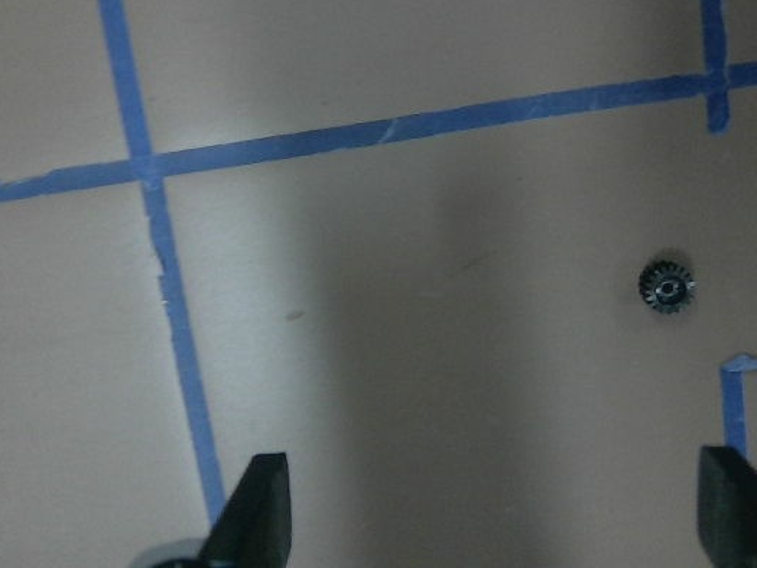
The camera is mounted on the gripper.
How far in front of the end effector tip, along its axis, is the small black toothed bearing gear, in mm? 136 millimetres.
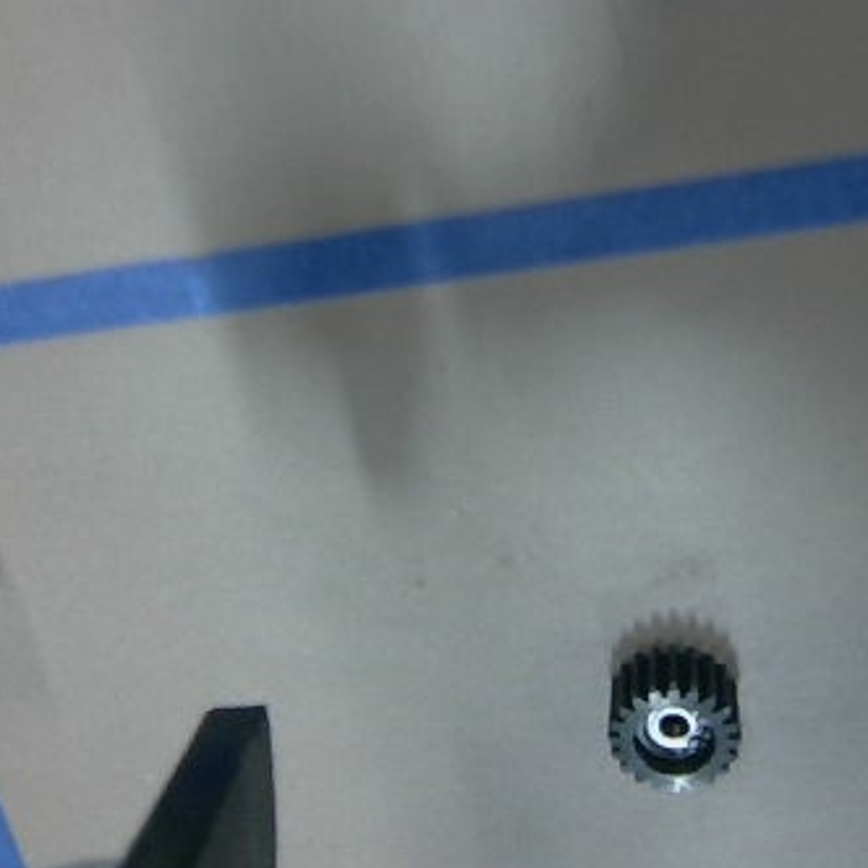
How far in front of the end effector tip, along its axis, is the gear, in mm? 37 millimetres.
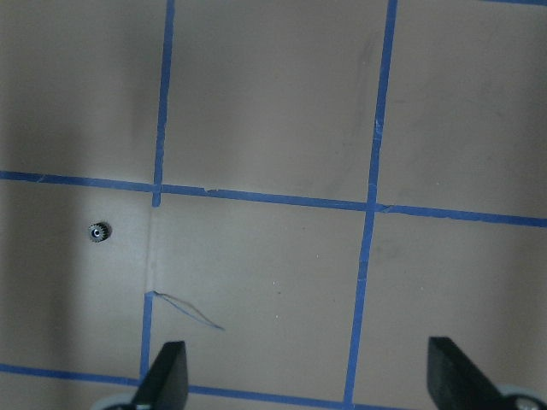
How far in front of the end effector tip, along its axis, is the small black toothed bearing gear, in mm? 301 millimetres.
